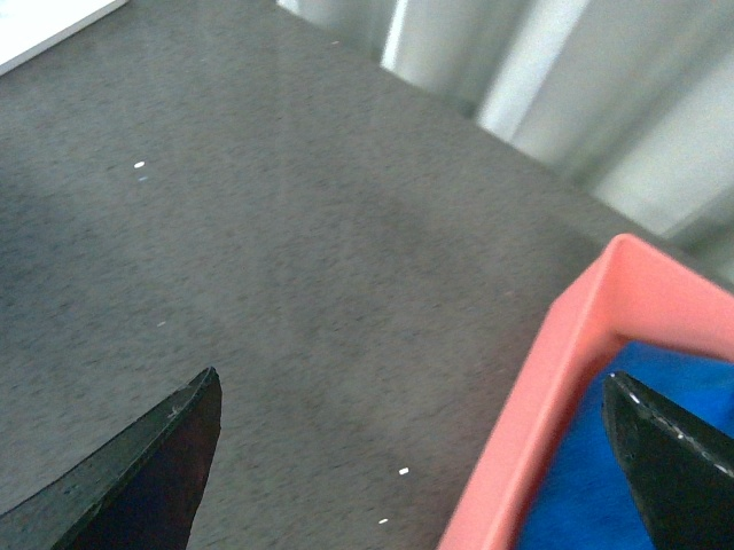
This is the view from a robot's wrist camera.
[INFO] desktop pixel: (x=254, y=264)
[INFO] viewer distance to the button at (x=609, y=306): no button in view
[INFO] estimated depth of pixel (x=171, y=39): 516 mm
